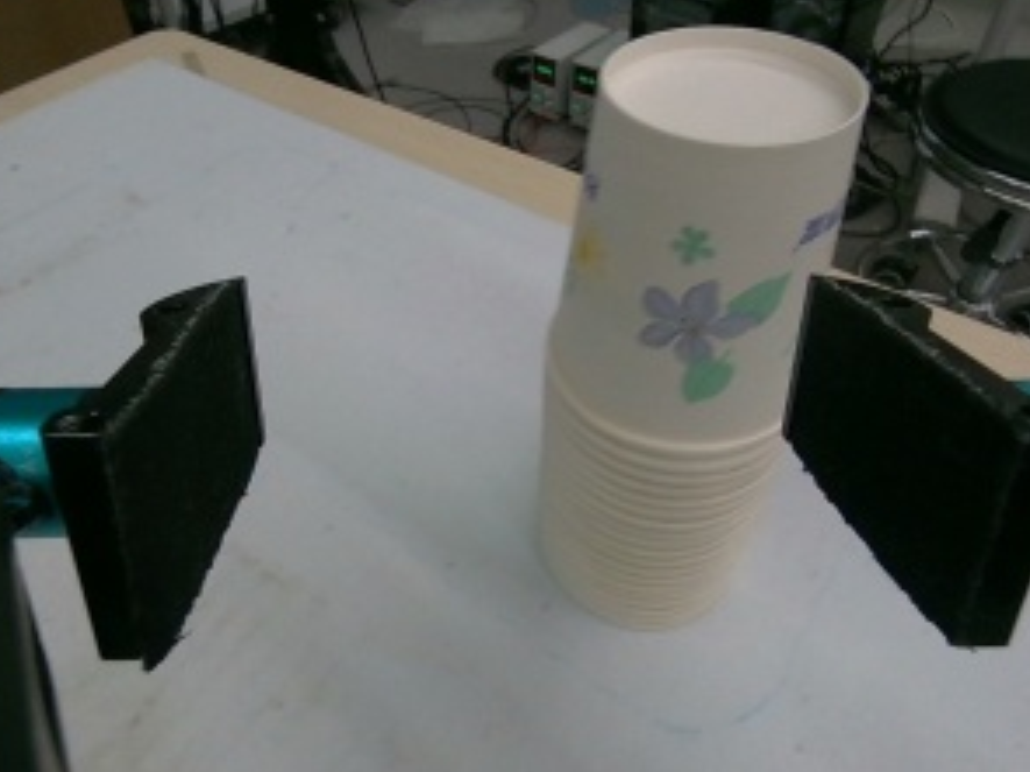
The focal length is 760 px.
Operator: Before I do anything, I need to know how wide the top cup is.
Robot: 55 mm.
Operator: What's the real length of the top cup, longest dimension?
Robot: 98 mm.
